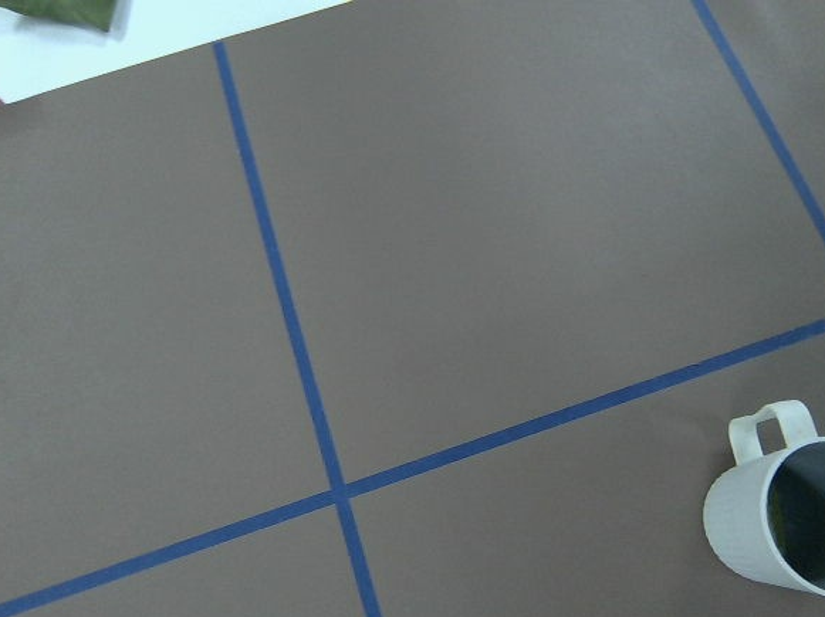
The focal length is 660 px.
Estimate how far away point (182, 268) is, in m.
0.505
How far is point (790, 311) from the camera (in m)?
0.479
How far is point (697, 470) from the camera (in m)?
0.451
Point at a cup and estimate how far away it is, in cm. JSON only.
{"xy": [798, 517], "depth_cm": 43.9}
